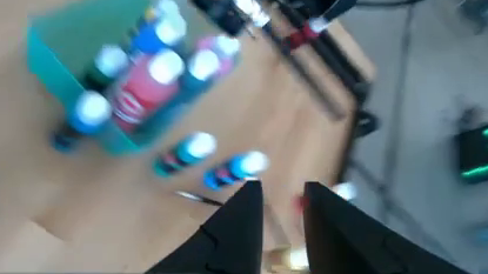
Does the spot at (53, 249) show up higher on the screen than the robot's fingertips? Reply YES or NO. NO
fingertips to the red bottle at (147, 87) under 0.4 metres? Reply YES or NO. YES
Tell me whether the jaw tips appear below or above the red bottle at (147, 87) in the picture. below
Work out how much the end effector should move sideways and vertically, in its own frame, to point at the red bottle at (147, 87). 0.115 metres to the left, 0.037 metres down
